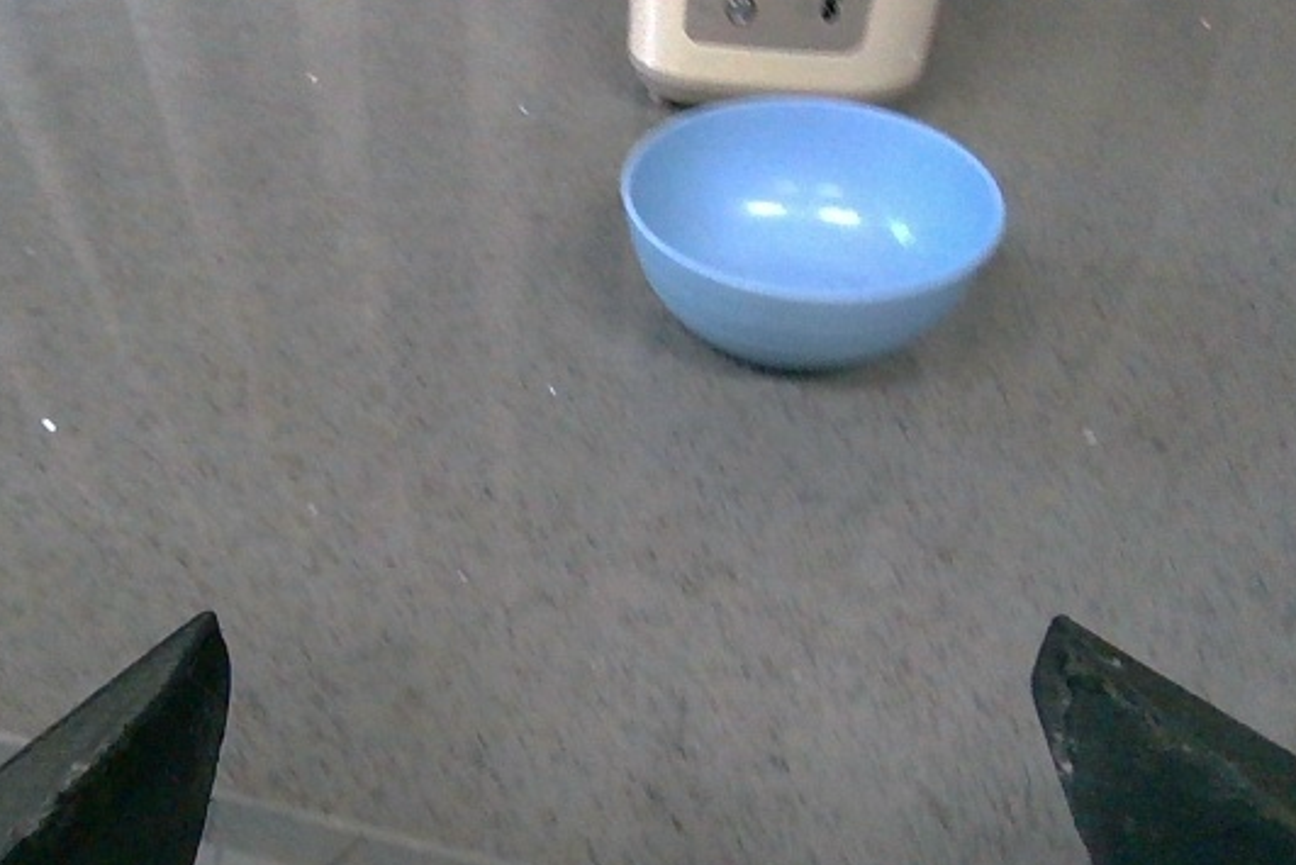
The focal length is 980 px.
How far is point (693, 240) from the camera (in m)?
0.40
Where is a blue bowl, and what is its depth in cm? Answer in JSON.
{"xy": [807, 230], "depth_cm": 41.0}
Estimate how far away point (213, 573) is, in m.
0.31
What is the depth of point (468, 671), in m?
0.28
